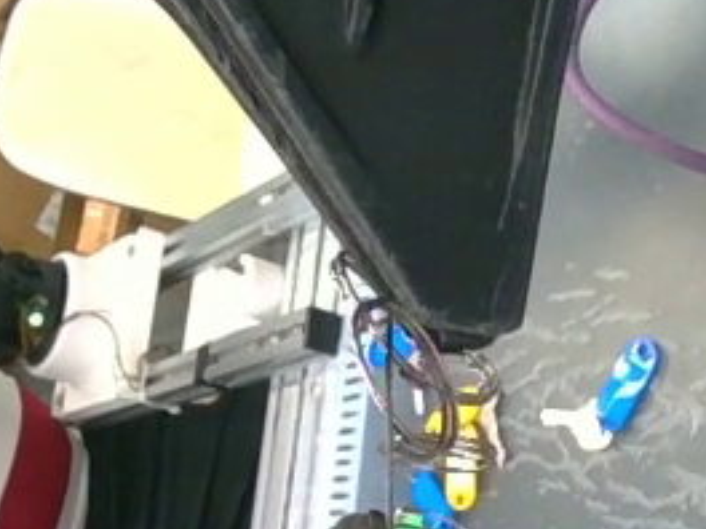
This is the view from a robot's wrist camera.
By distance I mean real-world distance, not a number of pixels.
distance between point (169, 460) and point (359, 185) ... 0.893 meters
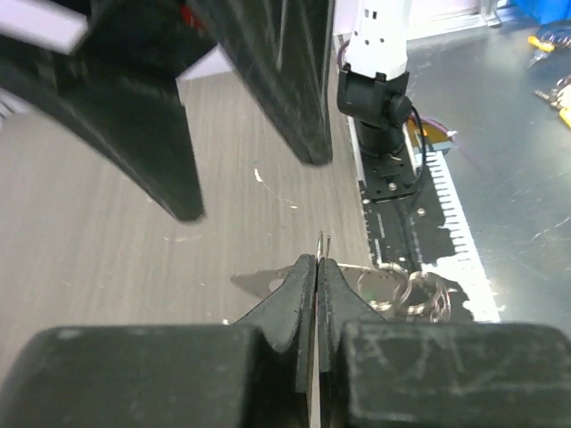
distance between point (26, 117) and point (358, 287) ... 0.797 meters
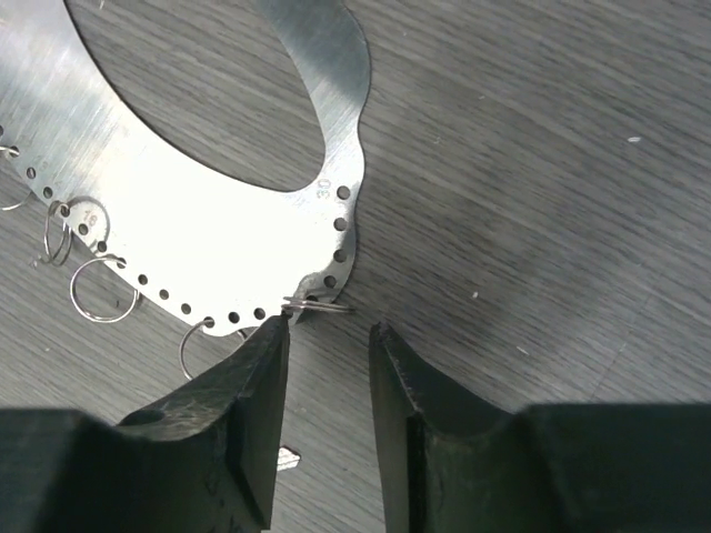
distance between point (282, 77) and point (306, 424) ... 0.114 meters
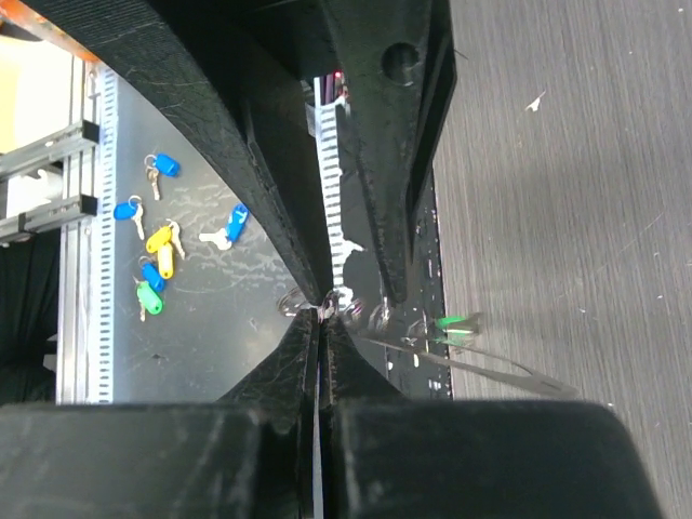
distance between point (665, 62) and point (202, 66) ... 0.438 meters
